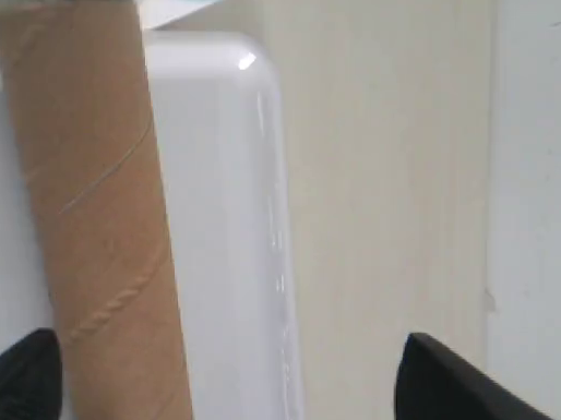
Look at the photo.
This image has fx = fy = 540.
Aligning the TCP with the brown cardboard tube near (99, 228) requires a shift to the left.
Depth-wise, along the approach, the white tray near (230, 205) lies in front of the fingers by seven inches.
The forward distance from the fingertips along the gripper's pointing direction to the brown cardboard tube near (99, 228) is three inches.
